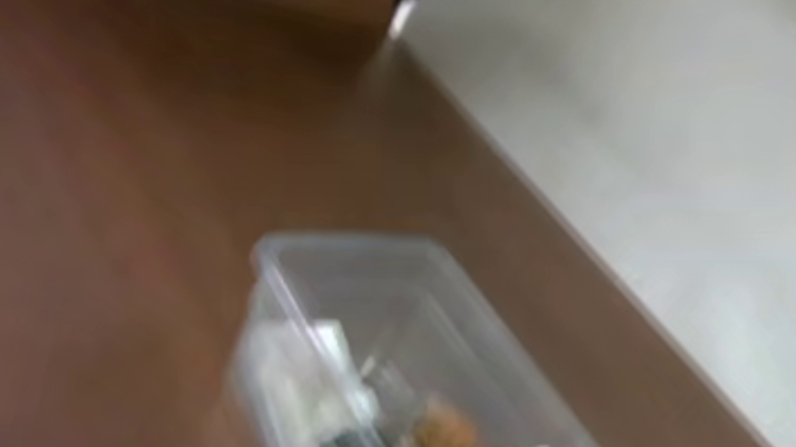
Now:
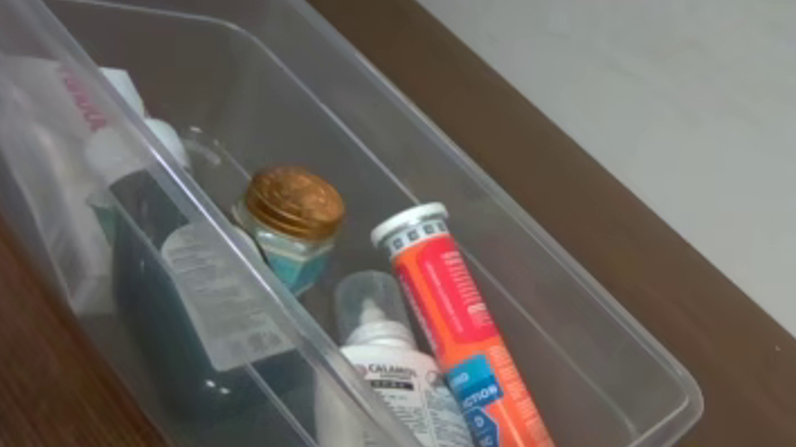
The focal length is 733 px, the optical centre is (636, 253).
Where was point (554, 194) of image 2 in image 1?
[639, 387]
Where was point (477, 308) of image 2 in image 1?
out of view
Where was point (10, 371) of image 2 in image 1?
out of view
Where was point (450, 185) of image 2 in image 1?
[555, 428]
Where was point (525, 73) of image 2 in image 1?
[625, 265]
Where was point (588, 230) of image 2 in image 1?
[665, 423]
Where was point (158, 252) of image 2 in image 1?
out of view
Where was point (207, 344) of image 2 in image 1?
out of view
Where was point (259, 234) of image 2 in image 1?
out of view
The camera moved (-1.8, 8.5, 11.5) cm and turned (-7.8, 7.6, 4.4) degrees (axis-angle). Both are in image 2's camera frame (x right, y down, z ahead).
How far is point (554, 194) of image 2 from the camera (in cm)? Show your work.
Same point in image 1: (639, 387)
Lens distortion: small
Without the rotation = (639, 387) rotated by (7.8, -7.6, -4.4) degrees = (548, 289)
Shift in y = 289 - 194 = 95 px
Pixels from centre = 289 - 253 = 36 px
Depth = (focal length × move down - pixels from centre × move ahead) / shift = (733 × 8.5 - 36 × 11.5) / 95 = (6230.5 - 414) / 95 = 5816.5 / 95 = 61.2 cm
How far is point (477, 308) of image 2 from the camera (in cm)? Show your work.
Same point in image 1: out of view, so can't triangulate
Depth ≈ 31.5 cm
